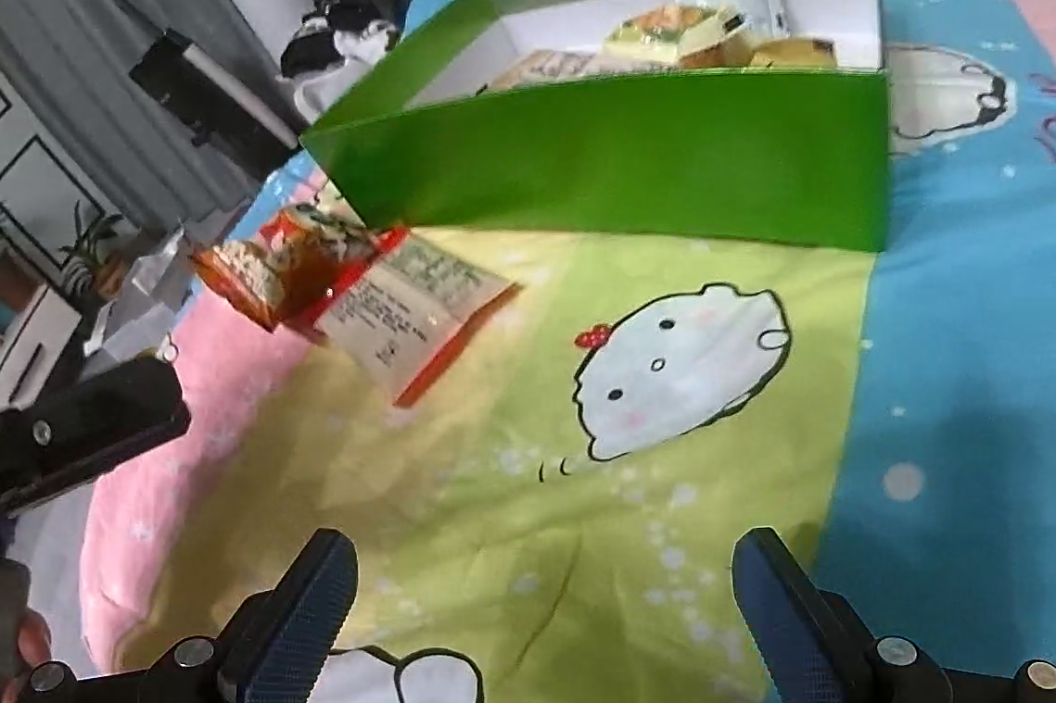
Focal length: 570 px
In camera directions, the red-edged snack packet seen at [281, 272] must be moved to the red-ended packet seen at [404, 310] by 69 millimetres right, 23 millimetres down and 15 millimetres back.
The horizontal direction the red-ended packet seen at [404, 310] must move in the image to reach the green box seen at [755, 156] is right.
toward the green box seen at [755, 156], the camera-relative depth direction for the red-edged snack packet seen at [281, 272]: closer
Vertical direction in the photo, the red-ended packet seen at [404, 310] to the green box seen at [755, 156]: up.
